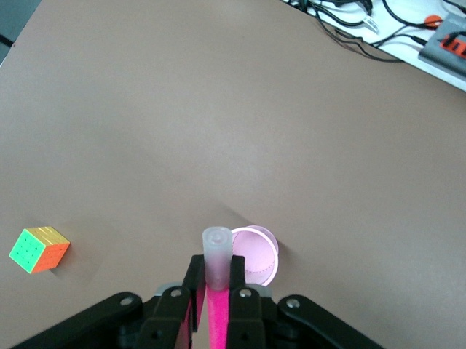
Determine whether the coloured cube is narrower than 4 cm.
no
